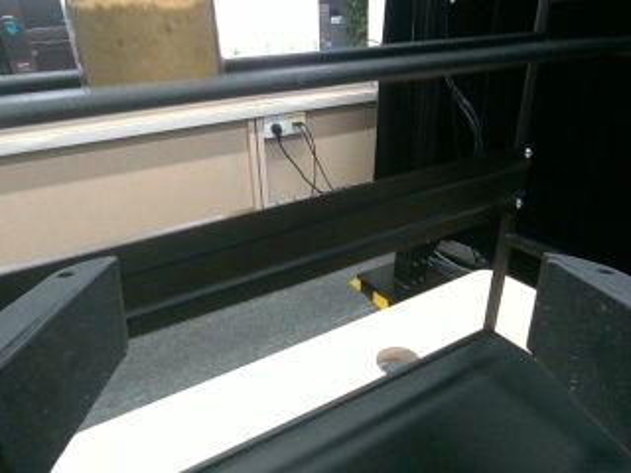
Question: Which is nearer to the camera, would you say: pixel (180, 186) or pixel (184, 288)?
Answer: pixel (184, 288)

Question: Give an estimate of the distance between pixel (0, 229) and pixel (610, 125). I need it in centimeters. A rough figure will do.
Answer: 166 centimetres

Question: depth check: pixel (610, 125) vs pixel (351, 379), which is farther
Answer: pixel (610, 125)

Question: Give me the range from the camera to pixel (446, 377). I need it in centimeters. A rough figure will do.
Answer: 41 centimetres

